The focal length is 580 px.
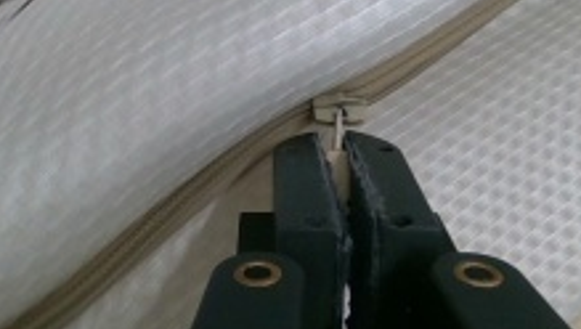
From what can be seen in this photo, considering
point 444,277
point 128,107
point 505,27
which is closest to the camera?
point 444,277

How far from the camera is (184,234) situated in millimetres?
103

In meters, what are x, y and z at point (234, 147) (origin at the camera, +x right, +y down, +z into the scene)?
(-0.010, -0.003, 0.099)

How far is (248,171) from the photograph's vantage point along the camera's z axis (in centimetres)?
10.3

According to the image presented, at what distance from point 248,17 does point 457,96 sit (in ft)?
0.158

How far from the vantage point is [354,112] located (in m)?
0.104

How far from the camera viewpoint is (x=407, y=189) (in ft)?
0.275

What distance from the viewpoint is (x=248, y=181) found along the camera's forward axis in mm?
103

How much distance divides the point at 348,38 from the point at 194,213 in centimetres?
4.0

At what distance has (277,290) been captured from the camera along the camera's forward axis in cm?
6.6

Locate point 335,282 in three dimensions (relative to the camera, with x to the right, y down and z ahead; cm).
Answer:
(0.6, 1.5, 7.6)

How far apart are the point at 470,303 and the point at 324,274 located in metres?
0.019

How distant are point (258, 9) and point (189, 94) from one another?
0.018 metres

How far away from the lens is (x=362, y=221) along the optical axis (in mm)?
82

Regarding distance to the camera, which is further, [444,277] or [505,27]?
[505,27]

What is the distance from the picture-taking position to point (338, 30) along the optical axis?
0.308ft

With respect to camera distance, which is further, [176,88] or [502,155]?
[502,155]

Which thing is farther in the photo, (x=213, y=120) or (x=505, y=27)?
(x=505, y=27)

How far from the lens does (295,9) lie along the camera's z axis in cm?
9.2

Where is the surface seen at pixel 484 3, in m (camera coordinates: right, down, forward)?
(0.034, -0.028, 0.100)

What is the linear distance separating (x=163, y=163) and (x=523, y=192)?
7.2 cm

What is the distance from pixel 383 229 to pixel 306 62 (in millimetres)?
34

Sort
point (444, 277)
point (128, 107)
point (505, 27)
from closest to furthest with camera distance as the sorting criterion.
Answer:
point (444, 277) → point (128, 107) → point (505, 27)
